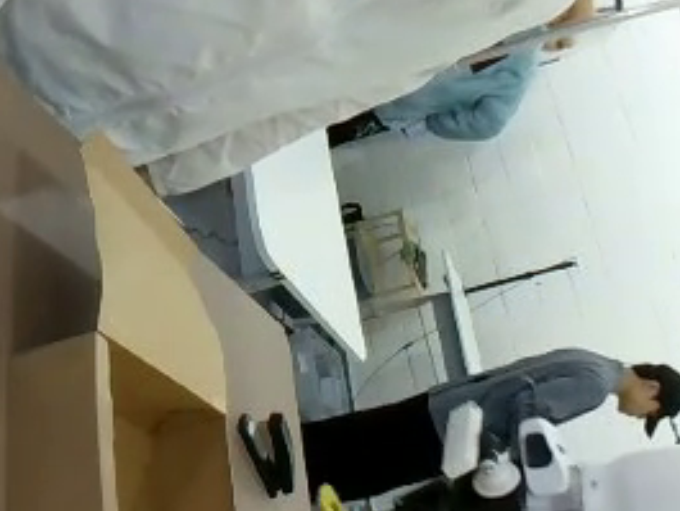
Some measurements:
<question>i need the depth for the spot at pixel column 96, row 276
Answer in a sentence.</question>
<answer>Along the camera's viewing axis, the spot at pixel column 96, row 276 is 87.4 centimetres out.</answer>
<question>Not the pixel distance, the real one: how far is the spot at pixel column 152, row 232 from the spot at pixel column 545, row 255? Answer in a sentence.</question>
<answer>Going straight from the spot at pixel column 152, row 232 to the spot at pixel column 545, row 255 covers 406.5 centimetres.</answer>
<question>What's the depth of the spot at pixel column 545, row 255 in this frame? Answer in a sentence.</question>
<answer>The spot at pixel column 545, row 255 sits 473.1 centimetres from the camera.</answer>
<question>Is the spot at pixel column 111, row 222 more in the foreground than the spot at pixel column 83, row 430?</question>
<answer>No</answer>
<question>Checking: how far is the spot at pixel column 152, row 232 from my camera right now? Answer in a sentence.</question>
<answer>The camera depth at the spot at pixel column 152, row 232 is 85.7 centimetres.</answer>
<question>Tell me which of the spot at pixel column 44, row 391 and the spot at pixel column 386, row 265 sits nearer to the lens. Answer in a sentence.</question>
<answer>Between the spot at pixel column 44, row 391 and the spot at pixel column 386, row 265, the one more in the foreground is the spot at pixel column 44, row 391.</answer>
